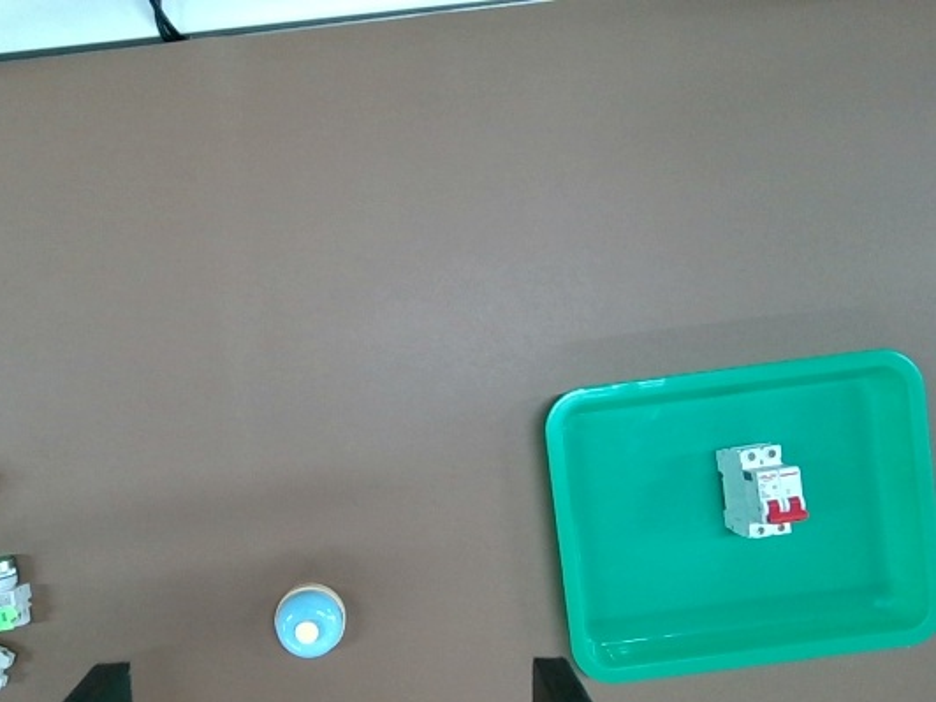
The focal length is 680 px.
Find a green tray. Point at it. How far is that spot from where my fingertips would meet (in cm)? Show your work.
Where the fingertips would meet: pixel (332, 673), depth ≈ 16.4 cm
Green tray: pixel (672, 593), depth ≈ 62.5 cm
Ahead = object depth - fingertip depth = 62.5 - 16.4 = 46.1 cm
Right of the fingertips ≈ 28.4 cm
Down from the fingertips ≈ 9.6 cm
Total distance = √(ahead² + right² + down²) = √(46.1² + 28.4² + 9.6²) = 55.0 cm
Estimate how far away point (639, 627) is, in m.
0.63
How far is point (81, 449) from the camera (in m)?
0.62
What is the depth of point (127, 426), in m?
0.62
